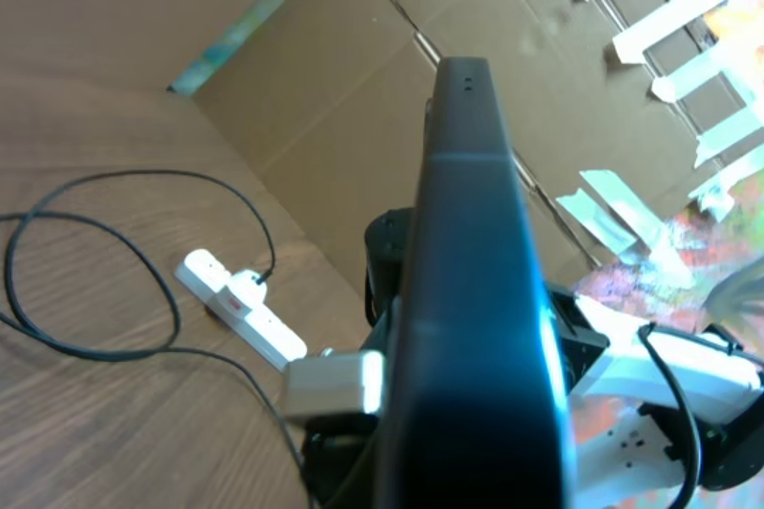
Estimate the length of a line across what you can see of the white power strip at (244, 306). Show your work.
True span ≈ 6.7 cm
Opposite edges: (229, 324), (265, 284)
Span in the image = √((265 − 229)² + (324 − 284)²) = 54 px
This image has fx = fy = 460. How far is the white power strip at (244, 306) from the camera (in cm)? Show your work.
Depth = focal length × true span / span in the image = 460 × 6.7 / 54 = 57.1 cm
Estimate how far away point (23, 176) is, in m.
0.48
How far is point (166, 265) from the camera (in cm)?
57.0
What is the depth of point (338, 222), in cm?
97.5
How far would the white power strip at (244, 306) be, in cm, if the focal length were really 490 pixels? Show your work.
Depth = focal length × true span / span in the image = 490 × 6.7 / 54 = 60.8 cm
